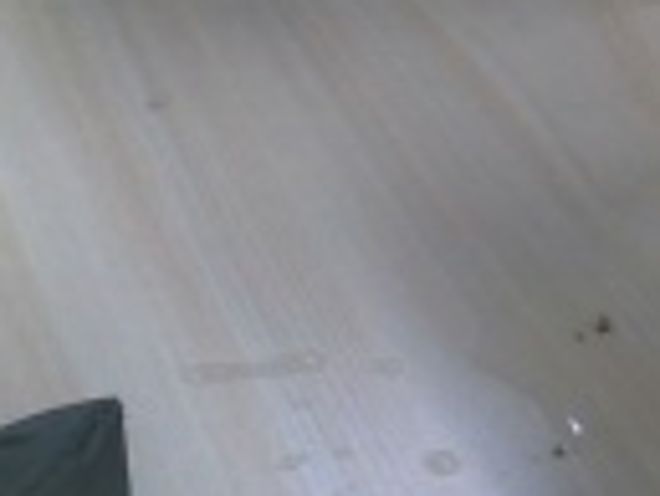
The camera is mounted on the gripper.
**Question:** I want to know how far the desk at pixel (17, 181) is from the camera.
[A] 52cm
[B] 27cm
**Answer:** B

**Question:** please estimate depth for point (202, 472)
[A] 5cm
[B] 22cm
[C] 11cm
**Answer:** B

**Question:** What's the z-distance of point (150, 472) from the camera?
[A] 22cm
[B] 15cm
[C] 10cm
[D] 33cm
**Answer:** A

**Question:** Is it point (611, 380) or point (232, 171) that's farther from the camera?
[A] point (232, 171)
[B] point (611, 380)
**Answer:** A

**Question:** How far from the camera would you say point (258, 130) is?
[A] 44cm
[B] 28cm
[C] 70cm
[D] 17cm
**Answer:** B

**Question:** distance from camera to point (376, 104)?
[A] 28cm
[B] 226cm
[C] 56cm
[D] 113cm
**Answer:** A

